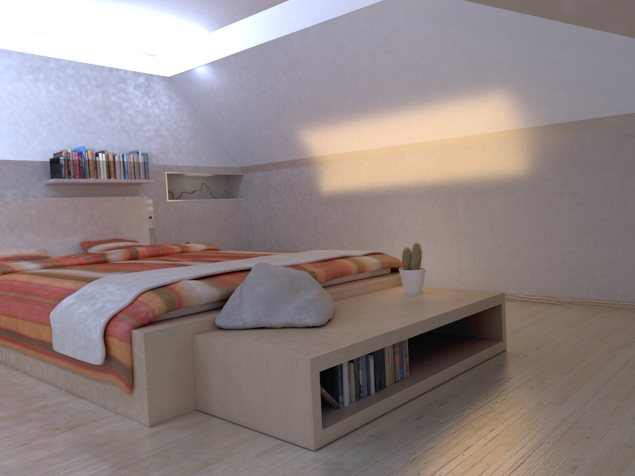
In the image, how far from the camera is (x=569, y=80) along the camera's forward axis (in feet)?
11.9

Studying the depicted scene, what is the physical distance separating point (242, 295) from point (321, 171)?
331 cm

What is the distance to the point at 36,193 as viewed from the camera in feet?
15.2

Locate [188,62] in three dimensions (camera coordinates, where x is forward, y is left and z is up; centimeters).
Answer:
(528, 124, 169)

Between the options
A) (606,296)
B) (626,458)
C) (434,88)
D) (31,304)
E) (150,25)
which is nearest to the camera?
(626,458)

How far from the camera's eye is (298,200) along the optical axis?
18.9ft

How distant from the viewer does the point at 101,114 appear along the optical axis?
5.07 meters

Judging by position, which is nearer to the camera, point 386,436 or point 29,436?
point 386,436

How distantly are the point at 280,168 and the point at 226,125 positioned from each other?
0.72m

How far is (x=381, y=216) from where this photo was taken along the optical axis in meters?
5.06

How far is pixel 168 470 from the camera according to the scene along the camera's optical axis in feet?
5.56

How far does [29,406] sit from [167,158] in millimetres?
3583

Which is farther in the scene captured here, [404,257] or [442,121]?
[442,121]

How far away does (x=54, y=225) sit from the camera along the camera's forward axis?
465cm

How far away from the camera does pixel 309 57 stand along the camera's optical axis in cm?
452

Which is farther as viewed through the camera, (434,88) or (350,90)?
(350,90)

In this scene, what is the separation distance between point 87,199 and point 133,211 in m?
0.46

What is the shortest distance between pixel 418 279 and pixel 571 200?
1704mm

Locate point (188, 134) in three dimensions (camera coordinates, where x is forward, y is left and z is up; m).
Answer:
(5.77, 1.35, 1.09)

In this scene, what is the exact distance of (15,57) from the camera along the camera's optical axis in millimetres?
4526

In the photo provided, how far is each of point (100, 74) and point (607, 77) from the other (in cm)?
417

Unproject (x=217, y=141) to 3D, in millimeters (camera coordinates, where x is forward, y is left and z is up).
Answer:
(6047, 1101, 1067)

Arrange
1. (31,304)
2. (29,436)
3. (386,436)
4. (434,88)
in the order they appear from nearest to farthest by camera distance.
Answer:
(386,436) → (29,436) → (31,304) → (434,88)
